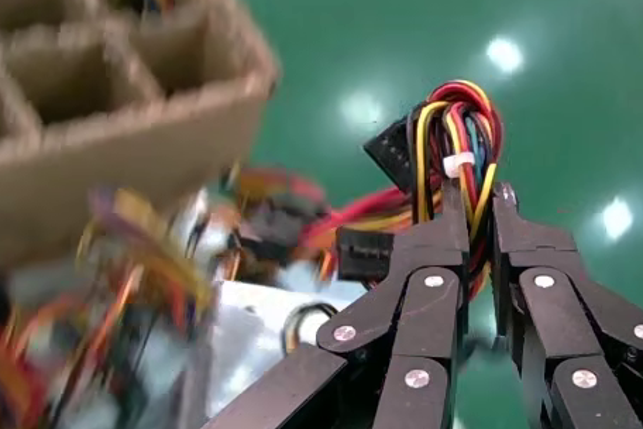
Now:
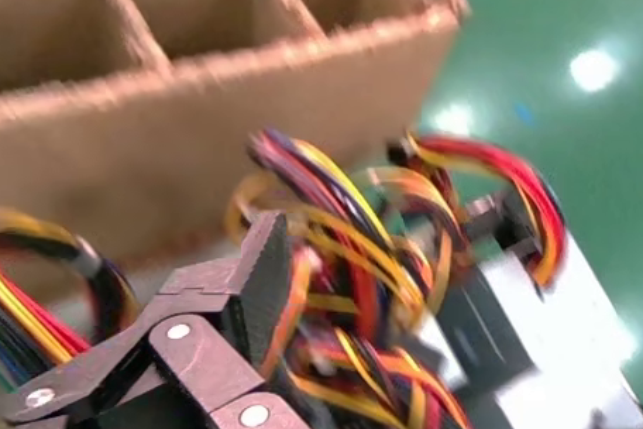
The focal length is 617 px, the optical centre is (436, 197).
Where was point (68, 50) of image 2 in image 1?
out of view
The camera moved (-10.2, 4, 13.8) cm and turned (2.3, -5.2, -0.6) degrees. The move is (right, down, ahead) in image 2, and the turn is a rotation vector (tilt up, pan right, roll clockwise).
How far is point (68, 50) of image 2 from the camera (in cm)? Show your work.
In image 1: out of view, so can't triangulate
Depth by eye: about 35.0 cm
